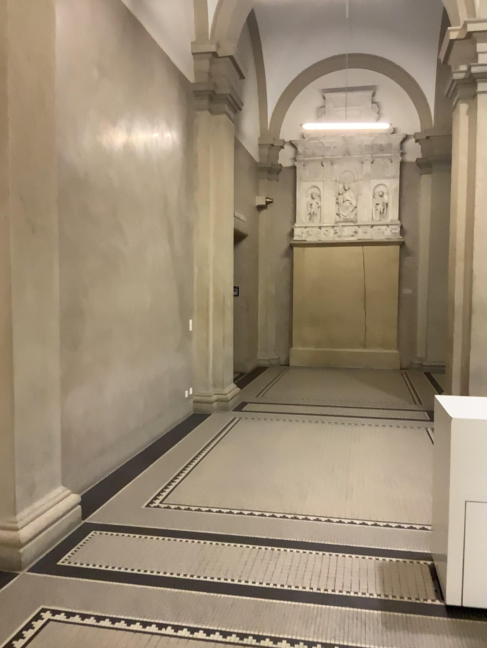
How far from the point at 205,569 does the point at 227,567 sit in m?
0.13

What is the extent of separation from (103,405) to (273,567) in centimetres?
216

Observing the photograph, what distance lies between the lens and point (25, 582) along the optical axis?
3173 mm

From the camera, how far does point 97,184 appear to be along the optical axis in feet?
15.5

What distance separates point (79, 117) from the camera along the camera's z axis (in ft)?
14.7

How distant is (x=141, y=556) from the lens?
11.5 ft

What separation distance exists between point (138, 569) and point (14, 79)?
9.70 ft

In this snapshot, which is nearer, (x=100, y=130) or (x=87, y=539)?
(x=87, y=539)

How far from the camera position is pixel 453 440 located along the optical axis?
2873 mm

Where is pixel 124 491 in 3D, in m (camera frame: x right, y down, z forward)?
(-0.95, 1.34, 4.61)

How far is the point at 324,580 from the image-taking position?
10.6 ft

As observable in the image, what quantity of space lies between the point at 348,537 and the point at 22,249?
2729 mm

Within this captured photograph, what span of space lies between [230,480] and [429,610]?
2.18m

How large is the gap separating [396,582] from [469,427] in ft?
3.42

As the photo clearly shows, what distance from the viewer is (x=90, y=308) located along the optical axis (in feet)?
15.0

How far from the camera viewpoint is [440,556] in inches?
137

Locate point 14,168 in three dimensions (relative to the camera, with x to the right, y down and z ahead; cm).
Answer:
(-133, -90, 335)

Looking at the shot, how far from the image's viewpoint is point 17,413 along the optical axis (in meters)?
3.45

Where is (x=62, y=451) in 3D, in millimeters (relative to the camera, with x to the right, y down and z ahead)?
(-1326, 936, 4247)
